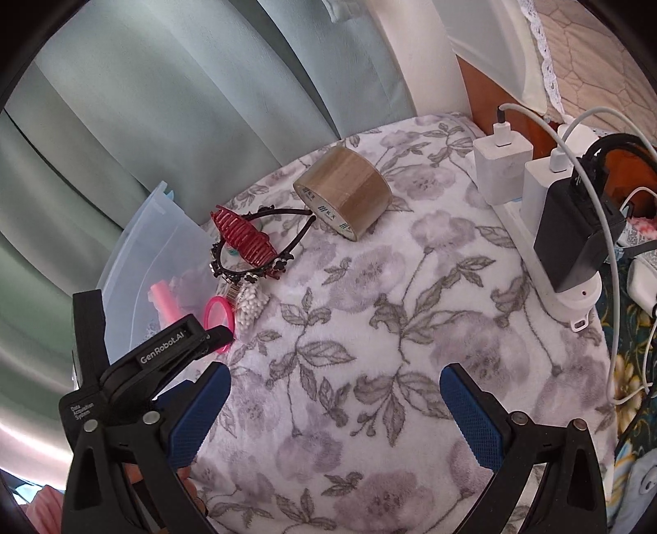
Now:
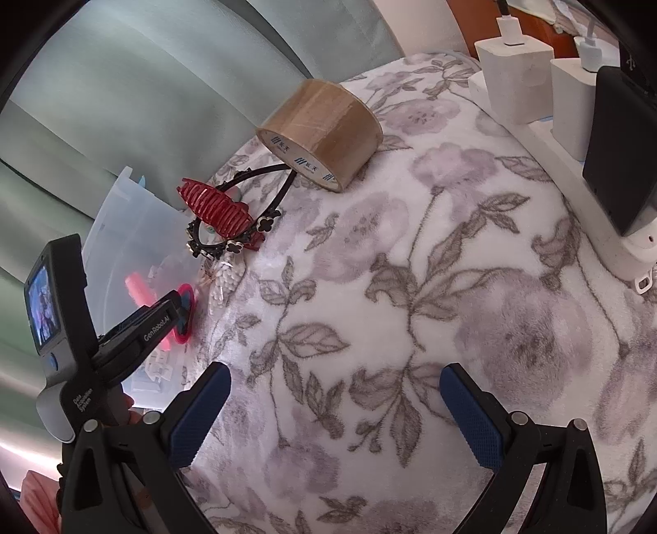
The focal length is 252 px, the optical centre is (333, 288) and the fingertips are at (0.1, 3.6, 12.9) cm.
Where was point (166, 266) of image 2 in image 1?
[186, 278]
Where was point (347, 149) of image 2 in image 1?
[364, 210]
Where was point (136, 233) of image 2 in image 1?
[166, 246]
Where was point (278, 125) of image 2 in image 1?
[313, 185]
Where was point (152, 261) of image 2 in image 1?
[175, 272]
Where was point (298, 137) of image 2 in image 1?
[328, 197]
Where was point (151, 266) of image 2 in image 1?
[173, 277]
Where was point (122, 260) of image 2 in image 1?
[152, 270]
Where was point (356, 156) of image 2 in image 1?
[370, 215]
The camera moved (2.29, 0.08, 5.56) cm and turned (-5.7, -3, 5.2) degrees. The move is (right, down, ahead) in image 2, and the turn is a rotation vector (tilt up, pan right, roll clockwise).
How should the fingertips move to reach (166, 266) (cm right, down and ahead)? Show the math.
Match in image 1: (186, 278)
Lens distortion: too large to triangulate
Depth: about 26.1 cm
Right of the camera: about -20.7 cm
Down from the camera: about -2.8 cm
Offset = (right, down, depth) - fingertips = (-20.7, -2.8, 26.1) - (0.1, 3.6, 12.9) = (-20.8, -6.4, 13.2) cm
Between the fingers? no
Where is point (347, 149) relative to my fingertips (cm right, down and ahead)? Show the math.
Match in image 1: (364, 210)
Lens distortion: too large to triangulate
Depth: about 15.1 cm
Right of the camera: about 1.0 cm
Down from the camera: about -9.4 cm
Offset = (right, down, depth) - fingertips = (1.0, -9.4, 15.1) - (0.1, 3.6, 12.9) = (0.9, -13.0, 2.2) cm
Between the fingers? no
